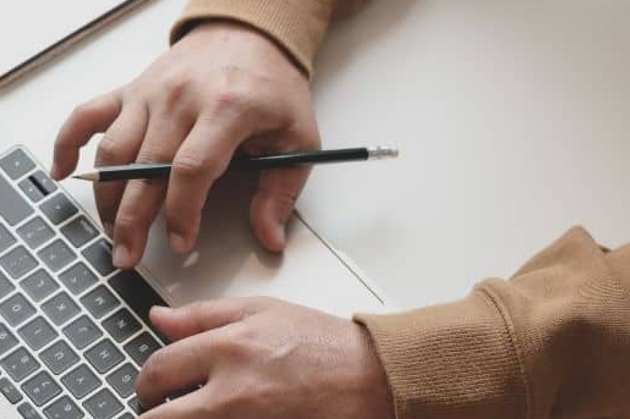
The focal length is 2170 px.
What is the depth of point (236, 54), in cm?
128.8
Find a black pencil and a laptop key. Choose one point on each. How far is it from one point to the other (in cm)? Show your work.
Black pencil: pixel (244, 164), depth ≈ 126.1 cm
Laptop key: pixel (1, 196), depth ≈ 126.3 cm
Gap across the image ≈ 14.2 cm
Depth gap = 126.3 - 126.1 = 0.2 cm
Distance = sqrt(gap across the image^2 + depth gap^2) = sqrt(14.2^2 + 0.2^2) = 14.2 cm
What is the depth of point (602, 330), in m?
1.18
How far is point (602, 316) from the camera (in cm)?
117.7
